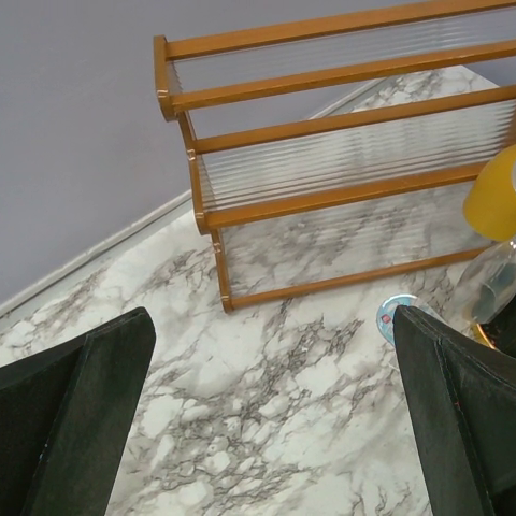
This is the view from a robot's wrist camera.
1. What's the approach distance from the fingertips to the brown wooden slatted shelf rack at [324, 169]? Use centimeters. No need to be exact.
36
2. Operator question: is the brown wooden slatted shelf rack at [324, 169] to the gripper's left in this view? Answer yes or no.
no
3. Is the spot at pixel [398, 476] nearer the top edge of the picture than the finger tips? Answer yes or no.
no
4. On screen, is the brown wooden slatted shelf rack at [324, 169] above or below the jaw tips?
above
